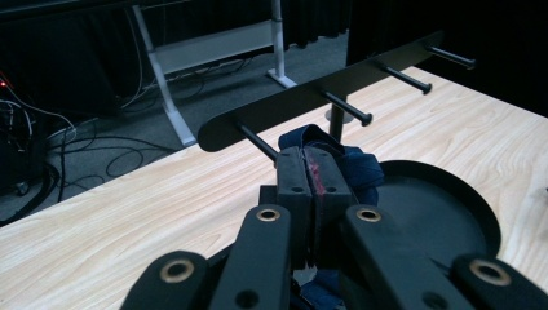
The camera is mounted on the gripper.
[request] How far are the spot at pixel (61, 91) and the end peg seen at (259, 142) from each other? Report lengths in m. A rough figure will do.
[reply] 1.73 meters
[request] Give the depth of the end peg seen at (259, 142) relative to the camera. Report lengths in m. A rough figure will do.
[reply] 0.15 meters
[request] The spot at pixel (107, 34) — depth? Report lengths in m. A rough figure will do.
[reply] 1.57 meters
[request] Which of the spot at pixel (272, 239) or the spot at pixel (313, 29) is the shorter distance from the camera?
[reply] the spot at pixel (272, 239)
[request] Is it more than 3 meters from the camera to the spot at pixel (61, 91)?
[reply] nope
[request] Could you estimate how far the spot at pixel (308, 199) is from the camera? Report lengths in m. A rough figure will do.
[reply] 0.08 meters
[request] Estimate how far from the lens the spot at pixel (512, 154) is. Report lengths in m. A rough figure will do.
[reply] 0.39 meters
